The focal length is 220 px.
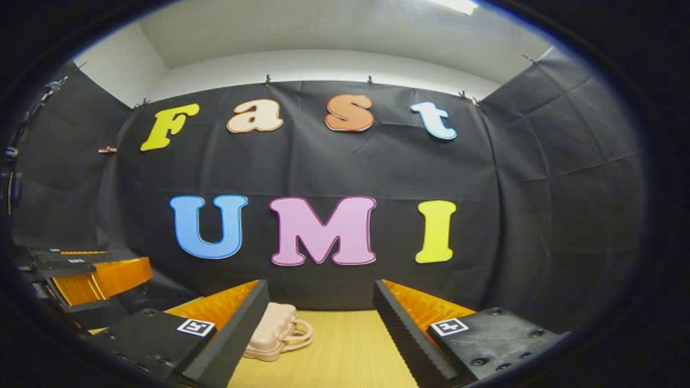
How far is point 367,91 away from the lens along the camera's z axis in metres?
0.935

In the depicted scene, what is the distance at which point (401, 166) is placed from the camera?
827mm

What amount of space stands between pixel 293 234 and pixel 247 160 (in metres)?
0.381

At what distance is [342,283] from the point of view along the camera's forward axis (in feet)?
2.413

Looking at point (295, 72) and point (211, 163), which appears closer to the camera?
point (211, 163)

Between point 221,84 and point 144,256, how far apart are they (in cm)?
148.4

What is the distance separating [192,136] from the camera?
0.770 m

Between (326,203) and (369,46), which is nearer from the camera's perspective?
(326,203)

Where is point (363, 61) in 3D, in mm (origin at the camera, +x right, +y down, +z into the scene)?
(187, -1217, 1436)

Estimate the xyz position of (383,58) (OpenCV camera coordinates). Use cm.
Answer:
(36.2, -129.5, 146.7)

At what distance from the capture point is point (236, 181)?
0.767 meters

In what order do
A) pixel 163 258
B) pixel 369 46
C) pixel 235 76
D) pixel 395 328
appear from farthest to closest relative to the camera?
pixel 369 46
pixel 235 76
pixel 163 258
pixel 395 328

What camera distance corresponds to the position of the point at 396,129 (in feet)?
2.851

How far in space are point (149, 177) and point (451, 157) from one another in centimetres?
137.5

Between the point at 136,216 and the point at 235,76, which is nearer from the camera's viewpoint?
the point at 136,216

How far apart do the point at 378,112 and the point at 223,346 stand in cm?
98.1

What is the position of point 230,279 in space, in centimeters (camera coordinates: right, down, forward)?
(-43.8, 37.5, 69.0)

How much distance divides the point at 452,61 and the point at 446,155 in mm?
1581

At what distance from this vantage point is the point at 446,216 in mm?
795

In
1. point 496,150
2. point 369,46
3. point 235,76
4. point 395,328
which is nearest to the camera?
point 395,328

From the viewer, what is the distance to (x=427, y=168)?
83.3 centimetres

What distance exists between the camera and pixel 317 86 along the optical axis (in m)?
0.925

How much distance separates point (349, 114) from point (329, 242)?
61.0 centimetres
